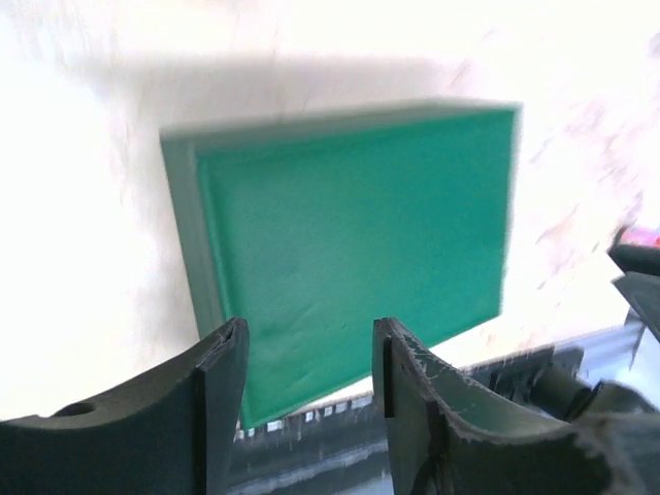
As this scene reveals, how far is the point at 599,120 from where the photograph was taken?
510mm

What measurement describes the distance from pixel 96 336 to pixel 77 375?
30 mm

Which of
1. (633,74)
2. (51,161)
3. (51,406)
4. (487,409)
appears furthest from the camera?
(633,74)

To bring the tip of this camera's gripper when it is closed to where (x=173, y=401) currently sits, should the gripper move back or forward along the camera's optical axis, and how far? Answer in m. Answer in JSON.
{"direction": "back", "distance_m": 0.068}

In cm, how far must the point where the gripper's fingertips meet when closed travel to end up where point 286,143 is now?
11.6

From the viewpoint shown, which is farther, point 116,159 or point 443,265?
point 443,265

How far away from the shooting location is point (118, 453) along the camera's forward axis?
2.37 inches

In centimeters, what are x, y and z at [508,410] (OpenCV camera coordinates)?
(3.0, 2.7, 7.3)

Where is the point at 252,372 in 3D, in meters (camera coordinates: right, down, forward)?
(-0.045, 0.073, 0.259)

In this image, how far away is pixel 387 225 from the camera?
275 millimetres

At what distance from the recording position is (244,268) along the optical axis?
0.237 meters

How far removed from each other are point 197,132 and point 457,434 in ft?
0.860

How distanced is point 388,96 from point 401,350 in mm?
284

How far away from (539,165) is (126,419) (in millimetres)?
501

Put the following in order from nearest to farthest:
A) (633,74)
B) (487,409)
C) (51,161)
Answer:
(487,409), (51,161), (633,74)

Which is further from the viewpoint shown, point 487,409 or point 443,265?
point 443,265

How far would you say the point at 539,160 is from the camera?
476mm

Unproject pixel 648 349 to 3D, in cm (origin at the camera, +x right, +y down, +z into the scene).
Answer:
(55.1, 17.6, 74.5)

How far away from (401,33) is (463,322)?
0.754 ft

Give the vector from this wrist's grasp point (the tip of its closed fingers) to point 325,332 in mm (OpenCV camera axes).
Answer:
(2, 27, 129)

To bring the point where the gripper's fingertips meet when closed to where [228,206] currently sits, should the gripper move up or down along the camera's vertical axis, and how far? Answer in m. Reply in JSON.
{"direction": "up", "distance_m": 0.047}

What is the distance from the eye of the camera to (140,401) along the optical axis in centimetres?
7.7

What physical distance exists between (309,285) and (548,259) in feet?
1.312

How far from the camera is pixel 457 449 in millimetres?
61

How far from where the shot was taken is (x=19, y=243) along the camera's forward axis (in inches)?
10.15

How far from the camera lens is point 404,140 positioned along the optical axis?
10.42 inches
